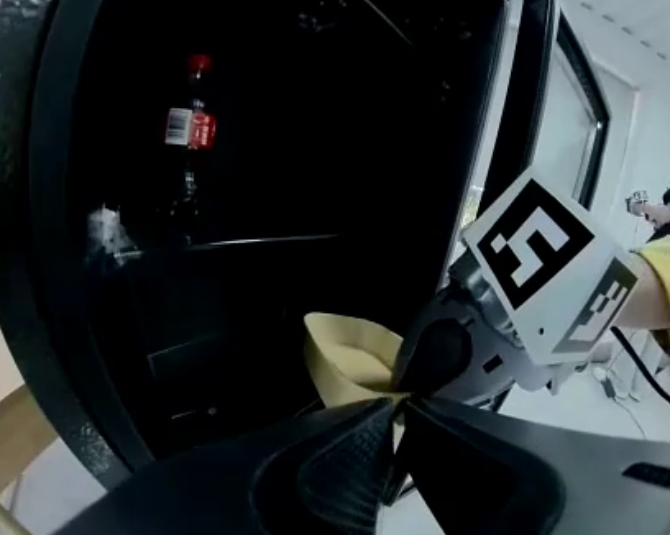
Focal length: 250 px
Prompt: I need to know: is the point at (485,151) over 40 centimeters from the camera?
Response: no

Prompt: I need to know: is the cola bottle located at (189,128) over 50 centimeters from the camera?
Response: no

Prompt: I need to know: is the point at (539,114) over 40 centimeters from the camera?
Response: no

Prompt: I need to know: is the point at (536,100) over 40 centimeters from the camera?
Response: no

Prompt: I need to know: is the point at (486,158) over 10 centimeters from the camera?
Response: yes

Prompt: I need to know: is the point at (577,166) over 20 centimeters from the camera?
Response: yes

